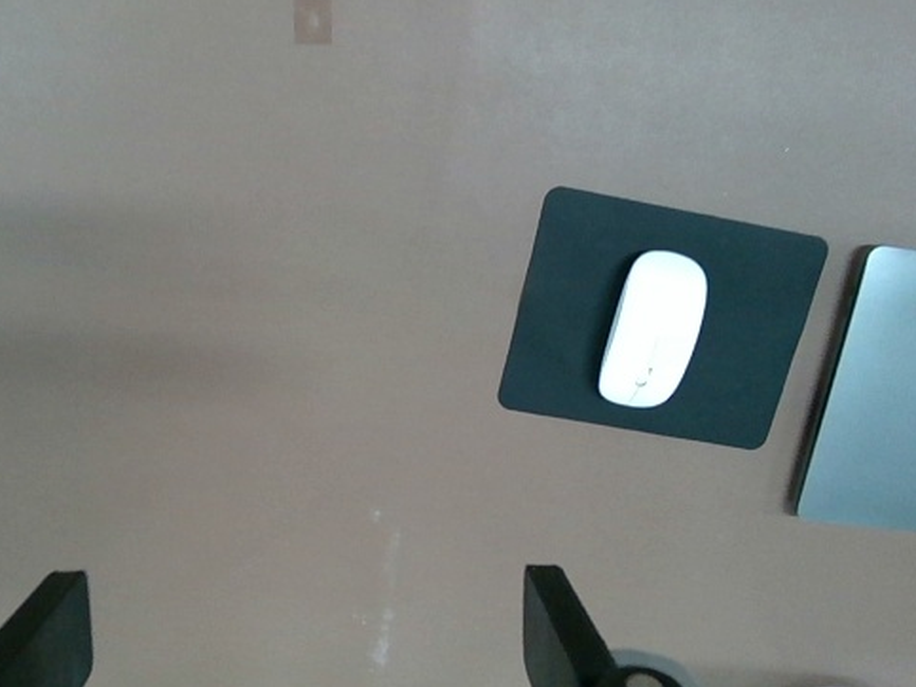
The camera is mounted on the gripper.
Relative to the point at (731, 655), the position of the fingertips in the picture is higher.
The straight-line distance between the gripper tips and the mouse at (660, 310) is 40.4 centimeters.
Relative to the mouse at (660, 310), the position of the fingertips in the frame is lower.
